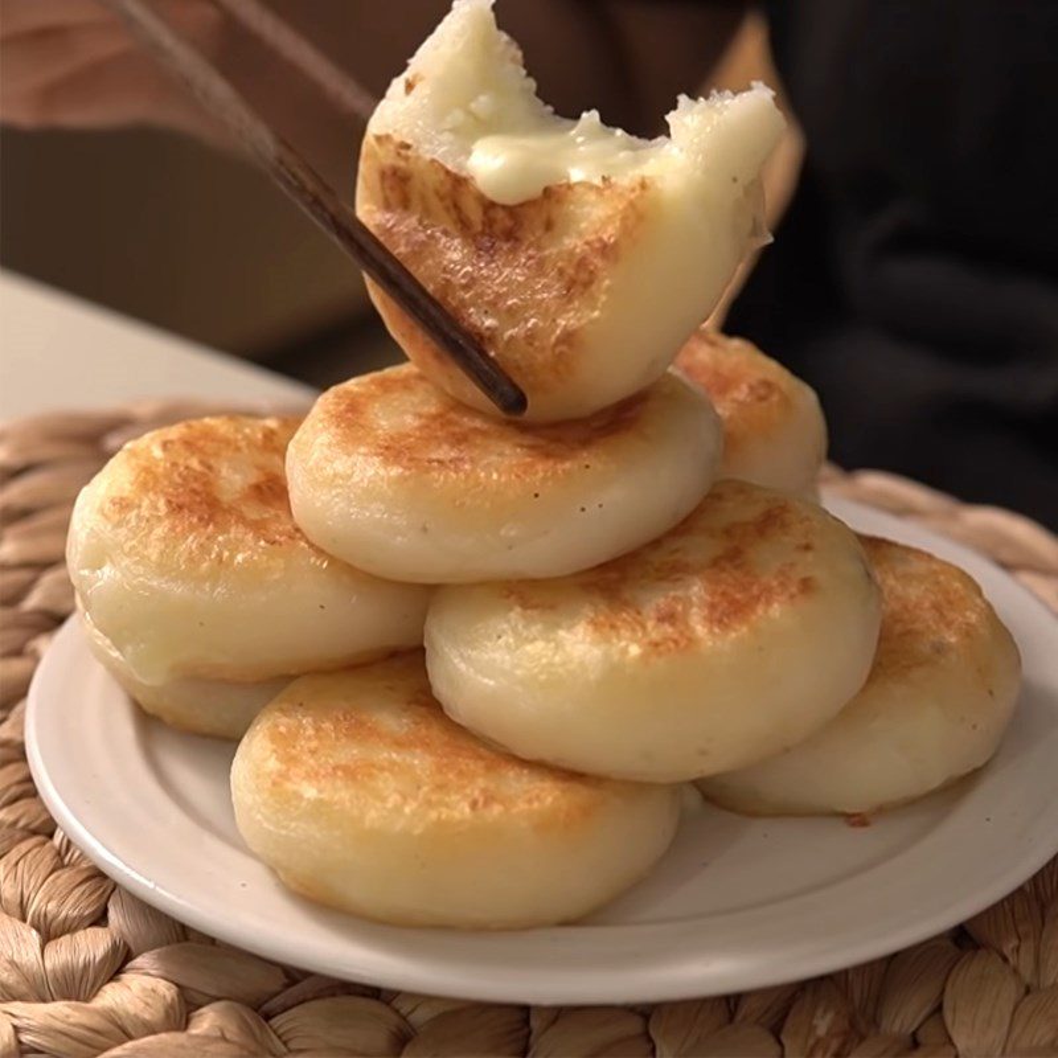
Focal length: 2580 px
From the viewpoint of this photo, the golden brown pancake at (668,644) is 390 mm away.
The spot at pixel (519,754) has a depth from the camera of 396 mm.
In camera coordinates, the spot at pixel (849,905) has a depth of 392 mm.
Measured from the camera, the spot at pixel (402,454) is 408 mm away.
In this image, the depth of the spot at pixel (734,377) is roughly 477 mm.
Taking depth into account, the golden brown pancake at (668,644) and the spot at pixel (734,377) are 99 mm apart.
